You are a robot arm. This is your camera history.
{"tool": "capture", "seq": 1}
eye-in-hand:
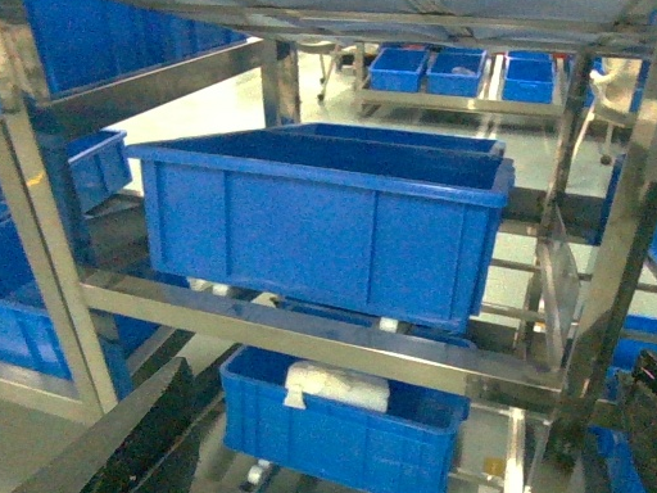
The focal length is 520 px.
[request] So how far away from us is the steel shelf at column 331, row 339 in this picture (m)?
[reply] 0.596 m.
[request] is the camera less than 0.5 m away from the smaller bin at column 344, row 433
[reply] No.
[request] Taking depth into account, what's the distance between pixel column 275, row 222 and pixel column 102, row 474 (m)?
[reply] 0.566 m.
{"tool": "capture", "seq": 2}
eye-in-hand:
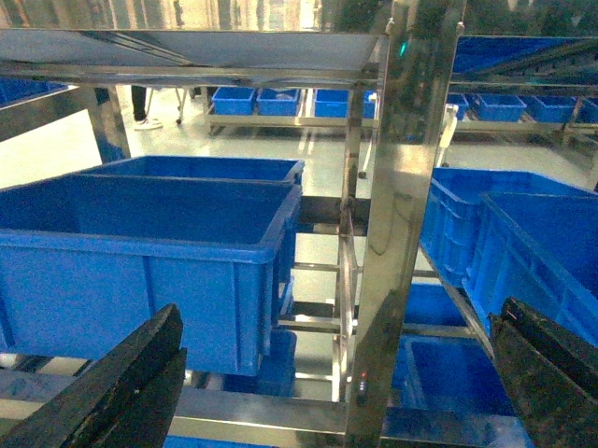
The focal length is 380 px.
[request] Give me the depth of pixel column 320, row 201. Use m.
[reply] 1.091 m.
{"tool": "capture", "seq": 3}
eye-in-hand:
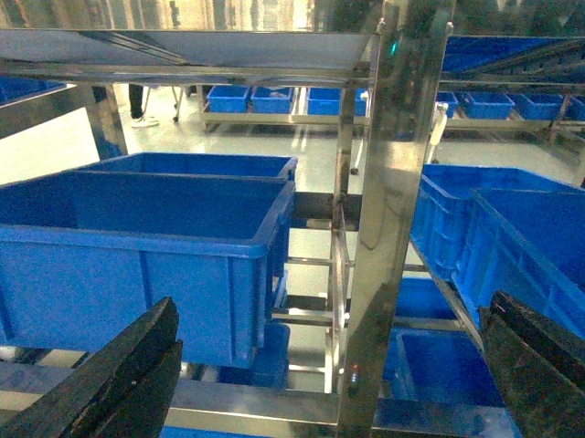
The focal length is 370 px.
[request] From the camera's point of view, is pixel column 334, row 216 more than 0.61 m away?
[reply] Yes.
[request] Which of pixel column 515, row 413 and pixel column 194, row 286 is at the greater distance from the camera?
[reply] Pixel column 194, row 286.
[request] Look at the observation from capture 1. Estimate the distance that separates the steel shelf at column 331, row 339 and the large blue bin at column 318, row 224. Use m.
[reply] 0.135 m.
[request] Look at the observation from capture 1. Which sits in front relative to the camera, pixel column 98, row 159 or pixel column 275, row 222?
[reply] Pixel column 275, row 222.
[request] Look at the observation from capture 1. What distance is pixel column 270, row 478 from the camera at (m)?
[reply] 0.939 m.
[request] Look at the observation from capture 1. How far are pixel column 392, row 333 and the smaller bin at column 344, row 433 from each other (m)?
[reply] 0.328 m.
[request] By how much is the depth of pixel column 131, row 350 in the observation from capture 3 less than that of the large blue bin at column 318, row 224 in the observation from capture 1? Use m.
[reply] 0.534 m.
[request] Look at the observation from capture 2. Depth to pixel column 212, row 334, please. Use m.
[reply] 0.433 m.
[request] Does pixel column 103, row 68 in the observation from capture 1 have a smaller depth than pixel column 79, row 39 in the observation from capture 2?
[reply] No.
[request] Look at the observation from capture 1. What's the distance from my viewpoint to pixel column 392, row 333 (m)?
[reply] 0.603 m.
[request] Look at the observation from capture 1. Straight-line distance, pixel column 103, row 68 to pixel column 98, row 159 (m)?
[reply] 0.818 m.
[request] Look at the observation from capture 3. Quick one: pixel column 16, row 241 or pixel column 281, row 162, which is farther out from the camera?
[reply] Pixel column 281, row 162.
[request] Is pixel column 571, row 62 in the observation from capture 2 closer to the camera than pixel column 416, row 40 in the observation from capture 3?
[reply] No.
